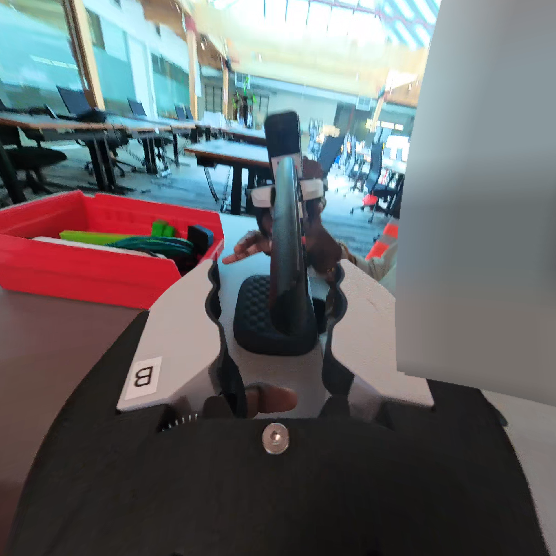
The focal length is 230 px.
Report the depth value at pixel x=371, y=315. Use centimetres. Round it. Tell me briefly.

Around 9 centimeters.

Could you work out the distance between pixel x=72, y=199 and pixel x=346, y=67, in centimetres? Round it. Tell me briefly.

About 652 centimeters apart.

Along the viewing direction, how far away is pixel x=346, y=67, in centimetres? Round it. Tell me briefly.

Roughly 496 centimeters.

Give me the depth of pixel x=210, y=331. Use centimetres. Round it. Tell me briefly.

I'd estimate 8 centimeters.

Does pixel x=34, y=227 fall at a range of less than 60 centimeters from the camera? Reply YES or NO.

YES

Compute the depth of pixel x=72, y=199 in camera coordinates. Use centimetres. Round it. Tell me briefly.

45 centimeters from the camera.

